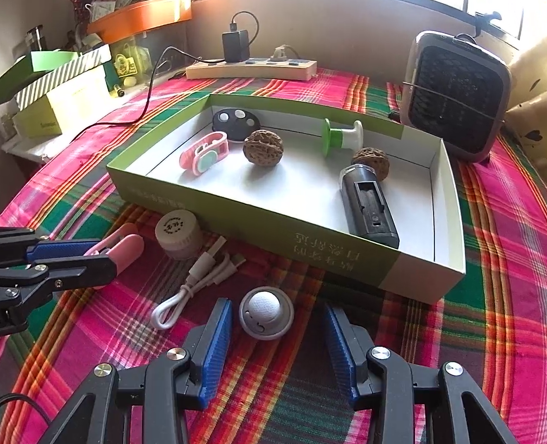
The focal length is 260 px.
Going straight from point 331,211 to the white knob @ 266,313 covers 9 cm.
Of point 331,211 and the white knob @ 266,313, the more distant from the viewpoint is point 331,211.
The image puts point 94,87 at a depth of 38 cm.
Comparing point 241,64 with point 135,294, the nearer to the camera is point 135,294.
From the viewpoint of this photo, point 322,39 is 45 cm away.
